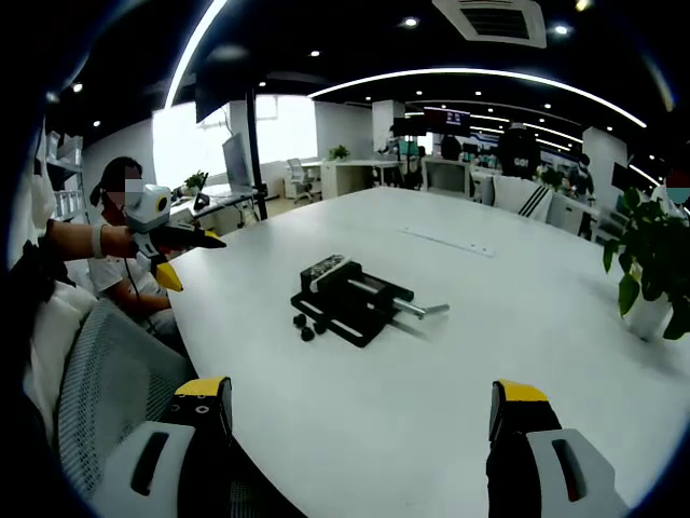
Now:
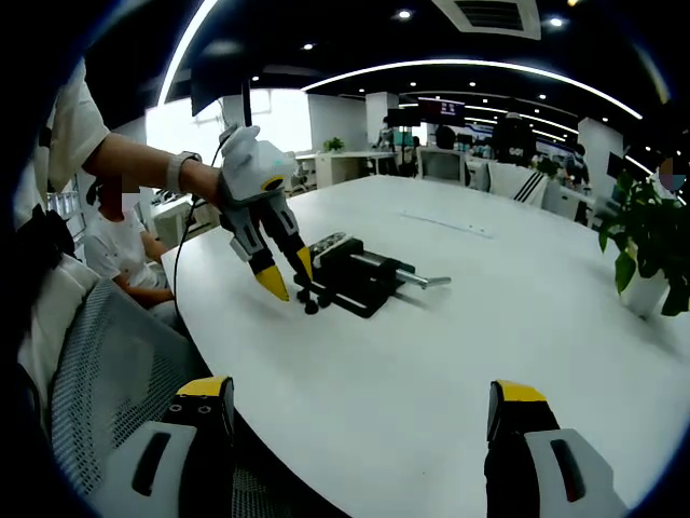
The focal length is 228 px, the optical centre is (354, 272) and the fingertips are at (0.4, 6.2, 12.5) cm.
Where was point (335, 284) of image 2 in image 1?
[332, 310]
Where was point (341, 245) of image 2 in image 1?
[338, 269]
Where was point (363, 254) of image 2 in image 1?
[361, 278]
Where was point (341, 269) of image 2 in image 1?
[338, 294]
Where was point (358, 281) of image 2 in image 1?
[355, 307]
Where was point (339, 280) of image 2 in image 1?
[335, 305]
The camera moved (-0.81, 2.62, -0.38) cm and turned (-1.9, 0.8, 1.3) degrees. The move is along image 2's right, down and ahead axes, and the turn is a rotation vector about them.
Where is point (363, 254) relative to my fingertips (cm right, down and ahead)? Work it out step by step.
Match in image 1: (361, 278)
Lens distortion: small
With the camera's turn undone = (361, 278) rotated by (1.9, -0.8, -1.3) degrees = (358, 270)
Parallax in y = 270 − 254 = 16 px
Pixels from centre = 270 − 272 = -2 px
Depth = (focal length × move down − pixels from centre × move ahead) / parallax = (228 × 2.62 − (-2) × (-0.38)) / 16 = (597.36 − 0.76) / 16 = 596.6 / 16 = 37.3 cm
Right of the camera ≈ 1.5 cm
Down from the camera ≈ -3.1 cm
Offset = (right, down, depth) − fingertips = (1.5, -3.1, 37.3) − (0.4, 6.2, 12.5) = (1.1, -9.3, 24.8) cm
Between the fingers? no
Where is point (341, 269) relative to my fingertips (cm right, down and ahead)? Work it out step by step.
Match in image 1: (338, 294)
Lens distortion: small
With the camera's turn undone = (338, 294) rotated by (1.9, -0.8, -1.3) degrees = (335, 287)
Parallax in y = 287 − 269 = 18 px
Pixels from centre = 287 − 272 = 15 px
Depth = (focal length × move down − pixels from centre × move ahead) / parallax = (228 × 2.62 − 15 × (-0.38)) / 18 = (597.36 − (-5.7)) / 18 = 603.06 / 18 = 33.5 cm
Right of the camera = (x − centre x) × depth / focal length = (341 − 354) × 33.5 / 228 = -1.9 cm
Down from the camera = (y − centre y) × depth / focal length = (269 − 272) × 33.5 / 228 = -0.4 cm
Offset = (right, down, depth) − fingertips = (-1.9, -0.4, 33.5) − (0.4, 6.2, 12.5) = (-2.3, -6.6, 21.0) cm
Between the fingers? no
